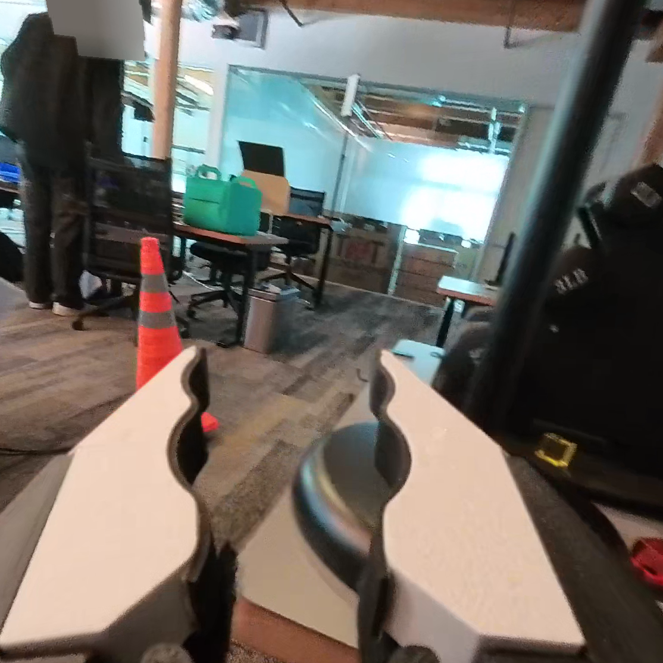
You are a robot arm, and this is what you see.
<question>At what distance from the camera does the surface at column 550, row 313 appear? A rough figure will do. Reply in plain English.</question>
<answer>The surface at column 550, row 313 is at a depth of 54 centimetres.</answer>
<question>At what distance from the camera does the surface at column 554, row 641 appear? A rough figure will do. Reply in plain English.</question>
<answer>The surface at column 554, row 641 is at a depth of 6 centimetres.</answer>
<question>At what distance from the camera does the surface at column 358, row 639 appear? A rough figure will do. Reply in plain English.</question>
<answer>The surface at column 358, row 639 is at a depth of 23 centimetres.</answer>
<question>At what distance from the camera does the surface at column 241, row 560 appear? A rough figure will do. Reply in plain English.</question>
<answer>The surface at column 241, row 560 is at a depth of 27 centimetres.</answer>
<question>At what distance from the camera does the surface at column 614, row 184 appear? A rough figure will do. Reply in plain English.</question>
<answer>The surface at column 614, row 184 is at a depth of 49 centimetres.</answer>
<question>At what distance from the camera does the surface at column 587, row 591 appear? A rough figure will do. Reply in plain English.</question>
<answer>The surface at column 587, row 591 is at a depth of 7 centimetres.</answer>
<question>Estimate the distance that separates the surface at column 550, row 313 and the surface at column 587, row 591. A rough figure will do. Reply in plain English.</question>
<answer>The distance of the surface at column 550, row 313 from the surface at column 587, row 591 is about 51 centimetres.</answer>
